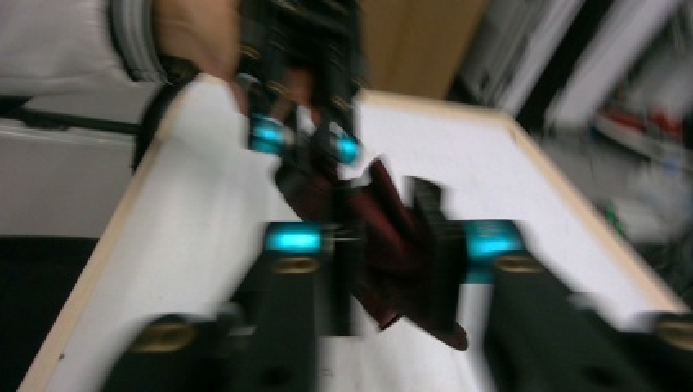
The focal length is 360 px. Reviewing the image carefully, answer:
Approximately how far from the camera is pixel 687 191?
6.813ft

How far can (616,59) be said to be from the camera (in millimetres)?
2030

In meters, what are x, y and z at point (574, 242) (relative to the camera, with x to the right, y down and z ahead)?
(0.284, 0.059, 0.439)

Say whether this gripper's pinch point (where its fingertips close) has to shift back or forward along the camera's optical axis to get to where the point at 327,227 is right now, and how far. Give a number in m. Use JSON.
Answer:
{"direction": "back", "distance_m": 0.029}

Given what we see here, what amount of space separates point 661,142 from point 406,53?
1.902 metres

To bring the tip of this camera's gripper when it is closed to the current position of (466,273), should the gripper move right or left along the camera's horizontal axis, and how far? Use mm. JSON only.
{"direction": "right", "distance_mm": 18}

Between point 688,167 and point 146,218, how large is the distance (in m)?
2.999

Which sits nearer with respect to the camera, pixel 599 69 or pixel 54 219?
pixel 54 219

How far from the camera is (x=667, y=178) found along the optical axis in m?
2.193

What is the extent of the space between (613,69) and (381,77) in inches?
54.29

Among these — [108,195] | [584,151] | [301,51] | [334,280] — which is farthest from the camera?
[584,151]

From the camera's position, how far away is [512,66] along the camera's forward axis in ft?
6.382

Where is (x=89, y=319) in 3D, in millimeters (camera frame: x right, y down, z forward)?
(-173, 83, 237)

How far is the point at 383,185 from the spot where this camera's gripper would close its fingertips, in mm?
12

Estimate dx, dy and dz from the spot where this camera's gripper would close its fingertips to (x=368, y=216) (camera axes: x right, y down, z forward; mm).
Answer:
(-3, -1, -15)

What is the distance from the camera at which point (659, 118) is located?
95.74 inches

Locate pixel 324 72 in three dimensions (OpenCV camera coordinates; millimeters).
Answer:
(-12, -68, 196)

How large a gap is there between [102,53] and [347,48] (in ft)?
0.661

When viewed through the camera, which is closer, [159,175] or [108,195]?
[159,175]

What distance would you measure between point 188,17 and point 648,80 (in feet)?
10.568

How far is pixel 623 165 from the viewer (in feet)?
8.103

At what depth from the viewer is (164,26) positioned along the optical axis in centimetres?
25.8

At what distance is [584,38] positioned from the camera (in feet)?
5.446

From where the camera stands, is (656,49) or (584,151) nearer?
(656,49)

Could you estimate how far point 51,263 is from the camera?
1.302ft

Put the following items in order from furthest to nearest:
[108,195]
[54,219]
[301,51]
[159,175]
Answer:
[108,195], [54,219], [159,175], [301,51]

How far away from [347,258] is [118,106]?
5.961 ft
